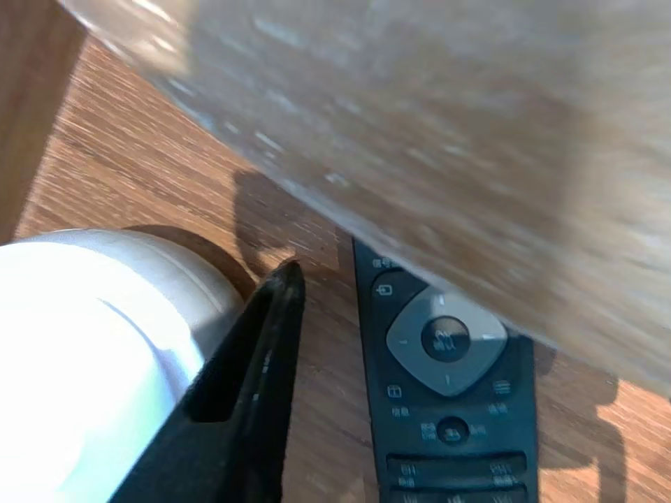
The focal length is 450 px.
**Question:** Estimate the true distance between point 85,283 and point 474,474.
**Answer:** 3.9 in

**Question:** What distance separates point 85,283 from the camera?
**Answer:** 4.5 in

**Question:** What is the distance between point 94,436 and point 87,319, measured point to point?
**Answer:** 1.0 in

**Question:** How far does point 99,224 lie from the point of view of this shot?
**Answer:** 6.2 in

